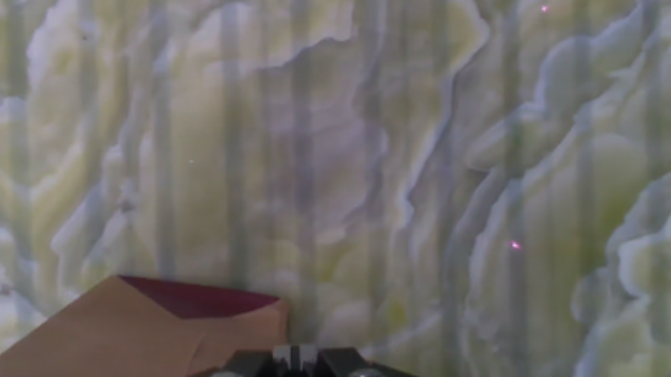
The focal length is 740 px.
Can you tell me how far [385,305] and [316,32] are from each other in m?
0.16

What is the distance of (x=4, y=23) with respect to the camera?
410 millimetres

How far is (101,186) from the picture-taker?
1.375ft

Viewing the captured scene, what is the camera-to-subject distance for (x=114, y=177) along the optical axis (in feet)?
1.38

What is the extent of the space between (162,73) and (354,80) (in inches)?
4.28

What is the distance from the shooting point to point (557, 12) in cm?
42.6

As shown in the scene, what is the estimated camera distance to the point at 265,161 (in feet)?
1.39

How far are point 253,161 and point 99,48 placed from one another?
107mm

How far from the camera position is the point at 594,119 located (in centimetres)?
43.1

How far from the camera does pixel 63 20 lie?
1.352 feet

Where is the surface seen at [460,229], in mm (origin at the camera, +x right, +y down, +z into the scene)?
(71, 23, 431)

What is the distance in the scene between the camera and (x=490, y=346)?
0.43 m

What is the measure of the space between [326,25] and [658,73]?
0.19 m

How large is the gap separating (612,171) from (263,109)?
0.20m

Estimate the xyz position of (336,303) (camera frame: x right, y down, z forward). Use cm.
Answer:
(0.0, 6.5, 43.0)

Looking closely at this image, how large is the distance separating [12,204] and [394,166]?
0.711ft

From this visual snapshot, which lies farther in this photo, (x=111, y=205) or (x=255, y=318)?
(x=111, y=205)

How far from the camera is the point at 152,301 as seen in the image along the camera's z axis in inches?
14.86

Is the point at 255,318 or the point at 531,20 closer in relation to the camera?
the point at 255,318

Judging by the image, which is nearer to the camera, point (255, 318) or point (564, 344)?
point (255, 318)

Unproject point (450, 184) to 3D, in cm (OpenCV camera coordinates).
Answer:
(6.6, -0.2, 42.9)
